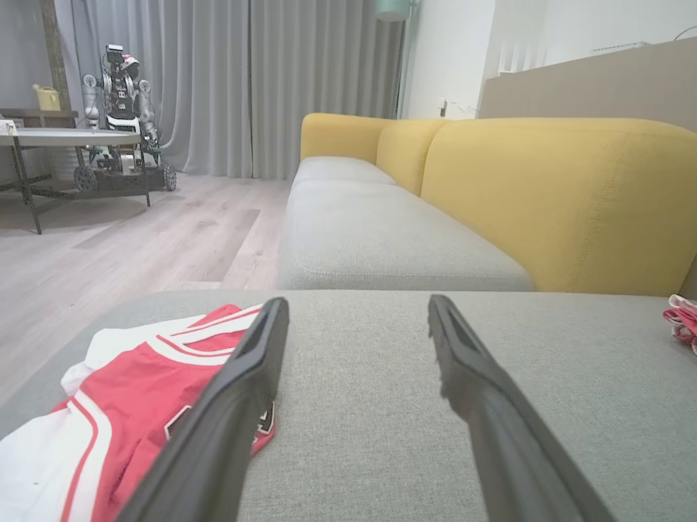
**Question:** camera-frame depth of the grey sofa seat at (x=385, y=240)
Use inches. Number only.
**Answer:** 32.7

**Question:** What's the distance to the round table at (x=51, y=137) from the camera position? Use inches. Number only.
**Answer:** 63.2

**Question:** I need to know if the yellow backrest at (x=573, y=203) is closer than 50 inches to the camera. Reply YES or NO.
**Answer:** YES.

